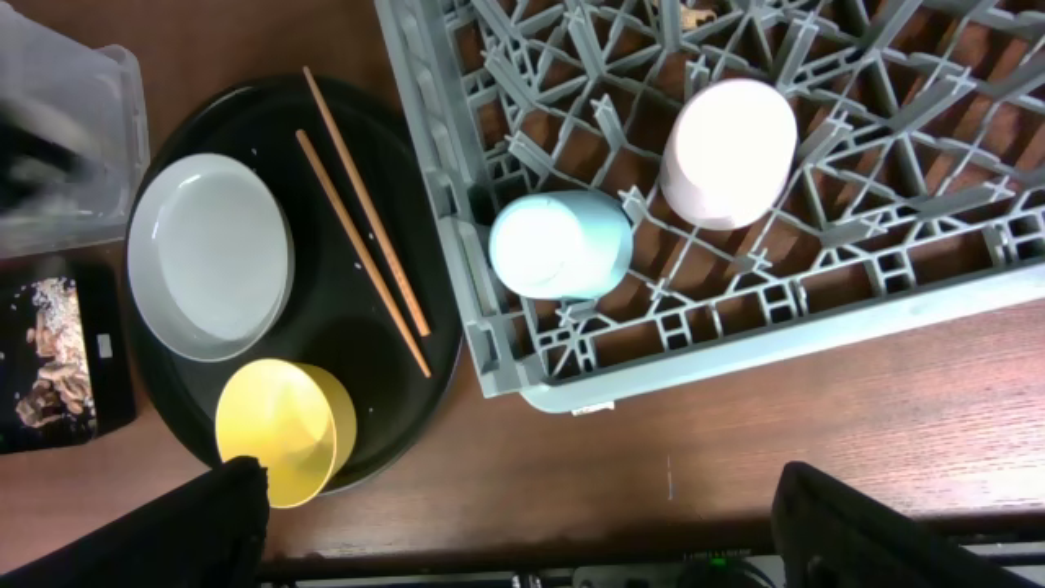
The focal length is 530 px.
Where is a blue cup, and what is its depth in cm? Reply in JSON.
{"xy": [560, 245], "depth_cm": 28.8}
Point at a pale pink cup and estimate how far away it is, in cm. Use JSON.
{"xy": [730, 151], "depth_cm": 26.0}
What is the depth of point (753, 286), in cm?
34.4
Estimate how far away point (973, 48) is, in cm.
31.8
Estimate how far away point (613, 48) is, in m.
0.369
